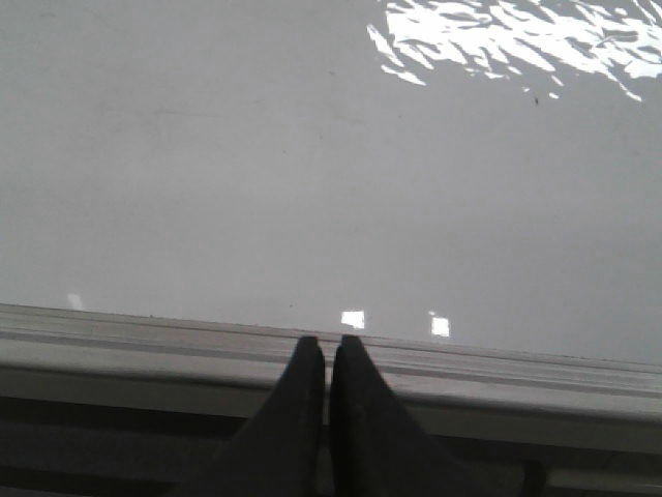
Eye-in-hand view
- Estimate the distance between the camera and the rail at (156,335).
a. 10.0 cm
b. 5.8 cm
c. 17.4 cm
d. 3.3 cm
- c.
- What is the distance between the camera and point (207,363)?
a. 9.3 cm
b. 17.1 cm
- b.
- How far is point (322,194) from me, looking through this camera?
a. 9.2 cm
b. 18.9 cm
c. 2.2 cm
d. 4.5 cm
- b.
- Next, the distance between point (393,51) and the rail at (156,335).
a. 41.7 cm
b. 13.5 cm
c. 23.7 cm
d. 7.7 cm
- b.
- Where along the depth axis is point (393,51), counting from the camera?
a. 11.8 cm
b. 7.1 cm
c. 19.5 cm
- c.
